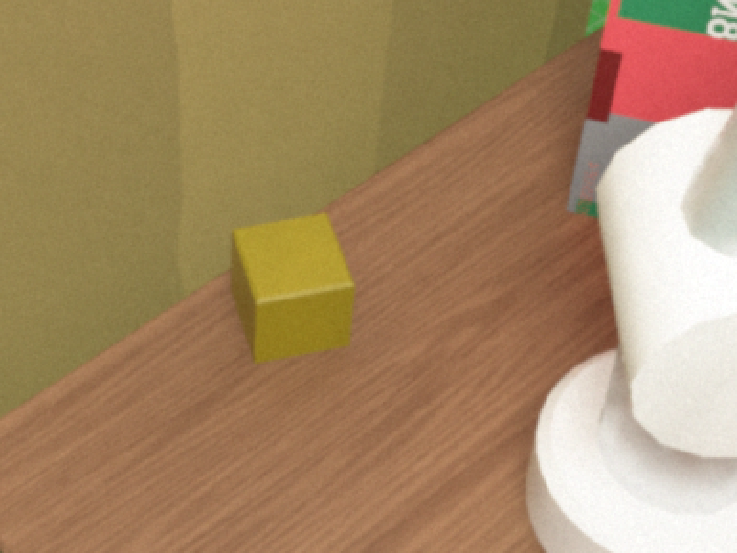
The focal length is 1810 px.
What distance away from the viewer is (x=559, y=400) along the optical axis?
580mm

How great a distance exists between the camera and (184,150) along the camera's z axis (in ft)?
3.727

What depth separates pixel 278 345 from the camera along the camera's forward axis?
62.1cm

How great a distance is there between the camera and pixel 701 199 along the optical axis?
0.482m

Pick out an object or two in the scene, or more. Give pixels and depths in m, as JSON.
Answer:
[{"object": "cube", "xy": [291, 287], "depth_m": 0.604}]

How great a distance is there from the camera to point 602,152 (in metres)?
0.656

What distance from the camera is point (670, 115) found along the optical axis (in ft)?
2.084

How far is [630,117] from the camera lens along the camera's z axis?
0.640 m

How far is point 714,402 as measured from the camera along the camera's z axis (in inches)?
19.46
